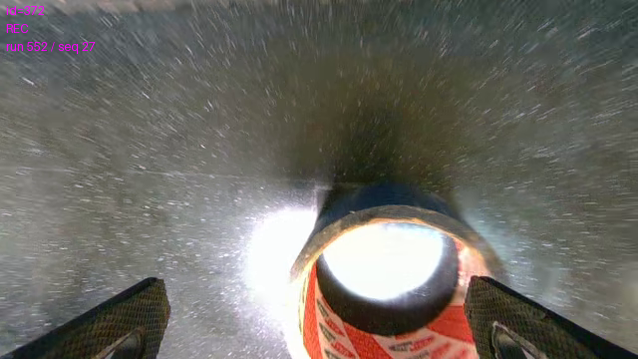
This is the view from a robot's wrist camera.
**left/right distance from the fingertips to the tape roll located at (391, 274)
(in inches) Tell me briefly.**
1.5 in right.

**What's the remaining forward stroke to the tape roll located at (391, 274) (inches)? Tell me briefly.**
Approx. 2.3 in.

